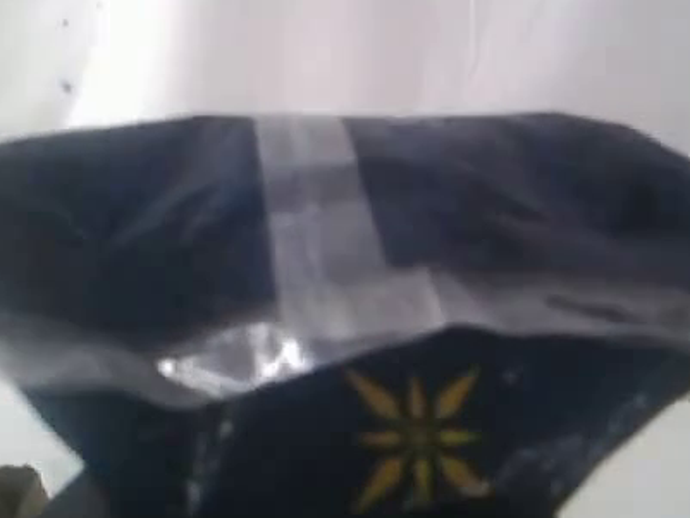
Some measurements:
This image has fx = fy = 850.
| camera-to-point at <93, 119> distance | 744 millimeters |
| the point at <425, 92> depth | 679 millimeters |
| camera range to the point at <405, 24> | 641 millimeters |
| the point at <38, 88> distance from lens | 735 millimeters |
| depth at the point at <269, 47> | 672 millimeters |
